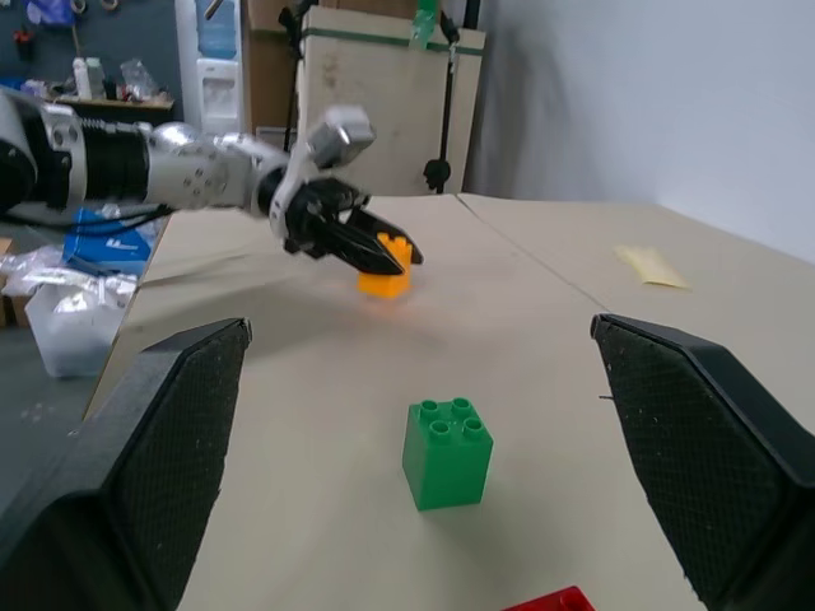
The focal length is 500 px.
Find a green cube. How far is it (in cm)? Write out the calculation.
Location: (448, 453)
Opposite edges: (444, 401), (452, 505)
Size in pixels = √((452 - 444)² + (505 - 401)²) = 104 px
True size ≈ 4.8 cm
Depth = focal length × true size / size in pixels = 500 × 4.8 / 104 = 23.1 cm
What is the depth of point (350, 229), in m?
0.39
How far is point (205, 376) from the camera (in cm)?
8.0
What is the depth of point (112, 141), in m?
0.34
